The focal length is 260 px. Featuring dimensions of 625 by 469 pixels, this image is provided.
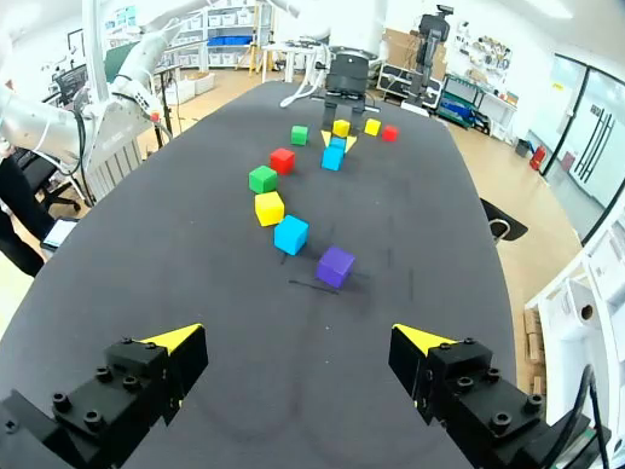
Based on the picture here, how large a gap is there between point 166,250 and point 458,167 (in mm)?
612

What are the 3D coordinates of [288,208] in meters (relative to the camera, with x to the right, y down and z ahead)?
(-0.034, -0.037, 0.363)

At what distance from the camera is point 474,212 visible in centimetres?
41.4

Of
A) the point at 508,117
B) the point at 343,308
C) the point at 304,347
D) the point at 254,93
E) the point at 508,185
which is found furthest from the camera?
the point at 508,117

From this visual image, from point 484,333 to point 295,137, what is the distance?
467mm

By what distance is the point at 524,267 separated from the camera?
1356 millimetres

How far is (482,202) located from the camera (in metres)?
0.821

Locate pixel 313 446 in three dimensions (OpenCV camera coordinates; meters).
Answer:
(0.002, 0.184, 0.165)

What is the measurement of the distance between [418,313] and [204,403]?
0.804 ft

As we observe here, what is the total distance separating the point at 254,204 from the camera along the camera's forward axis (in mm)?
362

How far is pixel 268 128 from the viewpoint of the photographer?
1.759ft

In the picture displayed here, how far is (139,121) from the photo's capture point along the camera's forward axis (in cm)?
60.8

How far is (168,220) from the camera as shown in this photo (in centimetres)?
32.4

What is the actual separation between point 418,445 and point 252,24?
173.11 inches

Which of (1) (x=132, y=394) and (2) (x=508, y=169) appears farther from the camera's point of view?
(2) (x=508, y=169)

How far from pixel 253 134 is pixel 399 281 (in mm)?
417

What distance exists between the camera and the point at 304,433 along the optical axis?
17.3cm

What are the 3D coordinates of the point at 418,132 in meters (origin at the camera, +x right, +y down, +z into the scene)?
(0.296, -0.285, 0.628)

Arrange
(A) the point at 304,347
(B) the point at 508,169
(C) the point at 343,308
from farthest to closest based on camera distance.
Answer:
(B) the point at 508,169
(C) the point at 343,308
(A) the point at 304,347

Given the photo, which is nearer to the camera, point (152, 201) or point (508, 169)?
point (152, 201)

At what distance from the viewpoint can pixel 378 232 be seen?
350 mm

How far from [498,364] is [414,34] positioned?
3.578 m

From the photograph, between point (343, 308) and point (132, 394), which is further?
point (343, 308)
